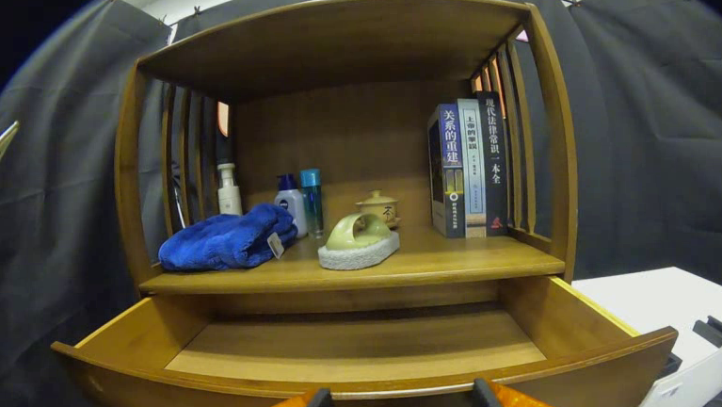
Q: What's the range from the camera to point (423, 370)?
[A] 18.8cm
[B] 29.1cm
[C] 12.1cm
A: B
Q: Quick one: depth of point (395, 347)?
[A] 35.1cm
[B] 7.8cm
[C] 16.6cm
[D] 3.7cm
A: A
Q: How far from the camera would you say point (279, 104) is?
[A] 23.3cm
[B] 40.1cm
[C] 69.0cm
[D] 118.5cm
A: C
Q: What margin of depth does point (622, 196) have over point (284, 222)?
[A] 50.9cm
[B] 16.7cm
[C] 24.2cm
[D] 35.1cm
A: D
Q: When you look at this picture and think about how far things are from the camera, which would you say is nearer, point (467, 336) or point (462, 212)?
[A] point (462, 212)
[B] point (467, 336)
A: B
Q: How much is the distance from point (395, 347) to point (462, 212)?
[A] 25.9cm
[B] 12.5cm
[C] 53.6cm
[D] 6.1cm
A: A
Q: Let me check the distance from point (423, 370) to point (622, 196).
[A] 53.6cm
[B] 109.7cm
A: B
